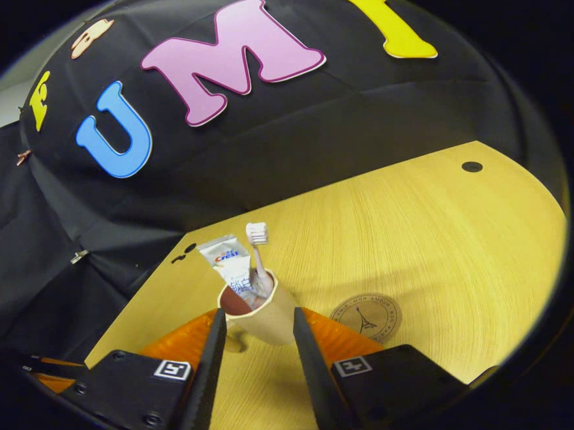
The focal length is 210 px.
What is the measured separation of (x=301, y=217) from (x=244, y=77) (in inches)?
15.61

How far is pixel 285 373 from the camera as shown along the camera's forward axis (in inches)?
7.15

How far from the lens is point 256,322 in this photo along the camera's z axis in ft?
0.621

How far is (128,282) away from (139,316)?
0.578 m

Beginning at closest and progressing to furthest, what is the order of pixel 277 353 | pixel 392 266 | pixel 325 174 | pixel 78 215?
1. pixel 277 353
2. pixel 392 266
3. pixel 325 174
4. pixel 78 215

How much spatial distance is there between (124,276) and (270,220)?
91.9cm

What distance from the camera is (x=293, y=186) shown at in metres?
0.589

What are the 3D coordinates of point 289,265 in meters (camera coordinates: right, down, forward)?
(0.006, 0.105, 0.375)

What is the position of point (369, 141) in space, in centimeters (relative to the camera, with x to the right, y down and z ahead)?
(21.5, -20.8, 47.1)

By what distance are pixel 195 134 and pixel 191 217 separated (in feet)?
1.172

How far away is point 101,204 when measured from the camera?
62.1cm

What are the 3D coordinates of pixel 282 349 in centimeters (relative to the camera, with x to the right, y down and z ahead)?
(0.3, 19.6, 21.9)

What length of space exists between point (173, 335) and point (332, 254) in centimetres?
29.5

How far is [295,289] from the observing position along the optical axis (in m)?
0.314

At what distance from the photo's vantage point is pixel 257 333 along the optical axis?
20.3 cm

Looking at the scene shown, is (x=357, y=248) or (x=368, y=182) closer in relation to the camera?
(x=357, y=248)

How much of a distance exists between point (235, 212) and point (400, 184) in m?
0.496

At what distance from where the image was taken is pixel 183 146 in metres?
0.486

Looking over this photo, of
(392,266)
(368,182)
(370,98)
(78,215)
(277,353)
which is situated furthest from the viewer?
(78,215)

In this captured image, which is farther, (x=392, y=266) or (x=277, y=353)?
(x=392, y=266)

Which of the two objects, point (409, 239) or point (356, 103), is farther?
point (356, 103)

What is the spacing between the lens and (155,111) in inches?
15.70

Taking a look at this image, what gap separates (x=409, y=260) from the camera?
0.253 metres
